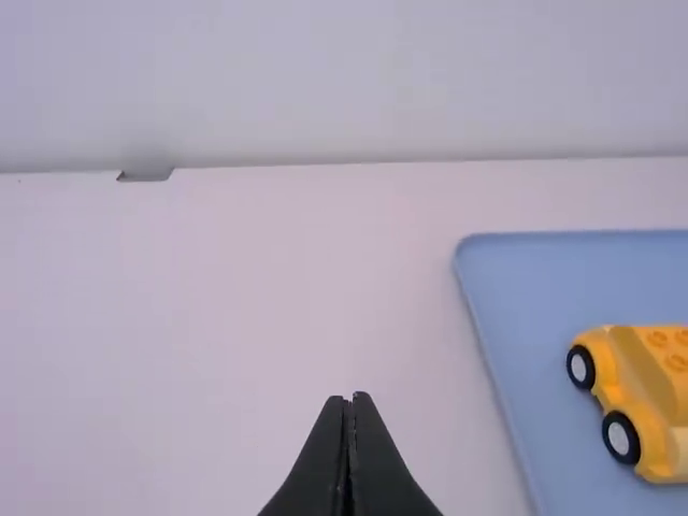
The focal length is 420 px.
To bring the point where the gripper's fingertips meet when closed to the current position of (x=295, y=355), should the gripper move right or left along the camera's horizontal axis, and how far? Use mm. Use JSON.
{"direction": "left", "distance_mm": 38}

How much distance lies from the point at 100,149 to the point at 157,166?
0.073m

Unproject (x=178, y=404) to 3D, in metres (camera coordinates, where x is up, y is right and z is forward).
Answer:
(-0.095, -0.111, 0.281)

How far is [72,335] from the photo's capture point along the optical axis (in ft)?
1.072

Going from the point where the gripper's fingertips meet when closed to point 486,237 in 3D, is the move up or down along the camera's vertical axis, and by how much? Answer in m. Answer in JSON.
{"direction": "up", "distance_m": 0.060}

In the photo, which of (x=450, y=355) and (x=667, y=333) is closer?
(x=667, y=333)

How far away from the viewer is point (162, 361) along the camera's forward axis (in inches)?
12.11

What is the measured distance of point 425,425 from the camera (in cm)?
26.8

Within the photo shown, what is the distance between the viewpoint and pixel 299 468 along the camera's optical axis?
0.062 meters

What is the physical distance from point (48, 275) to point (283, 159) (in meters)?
0.301

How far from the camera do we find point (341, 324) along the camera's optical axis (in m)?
0.334

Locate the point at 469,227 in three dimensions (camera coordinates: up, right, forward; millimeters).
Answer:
(37, 127, 432)

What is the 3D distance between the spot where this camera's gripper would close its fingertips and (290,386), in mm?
205

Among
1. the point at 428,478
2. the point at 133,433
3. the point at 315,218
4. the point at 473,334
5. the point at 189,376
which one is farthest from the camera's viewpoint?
the point at 315,218

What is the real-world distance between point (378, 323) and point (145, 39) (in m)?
0.414

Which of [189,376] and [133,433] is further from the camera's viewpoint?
[189,376]

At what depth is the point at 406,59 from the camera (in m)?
0.486

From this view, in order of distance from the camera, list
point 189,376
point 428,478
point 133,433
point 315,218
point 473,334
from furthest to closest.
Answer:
point 315,218 > point 473,334 > point 189,376 > point 133,433 > point 428,478

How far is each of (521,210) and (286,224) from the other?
254 millimetres

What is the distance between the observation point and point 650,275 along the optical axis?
0.368 meters

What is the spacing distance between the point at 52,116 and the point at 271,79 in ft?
0.931

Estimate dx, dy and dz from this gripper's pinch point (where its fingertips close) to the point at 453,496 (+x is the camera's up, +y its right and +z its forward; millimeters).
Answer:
(-96, 60, 140)

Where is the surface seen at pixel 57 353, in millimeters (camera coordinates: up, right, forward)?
(-68, -217, 314)

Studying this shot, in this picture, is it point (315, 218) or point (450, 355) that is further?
point (315, 218)

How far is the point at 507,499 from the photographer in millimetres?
233

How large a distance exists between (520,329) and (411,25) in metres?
0.350

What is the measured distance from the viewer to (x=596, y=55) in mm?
486
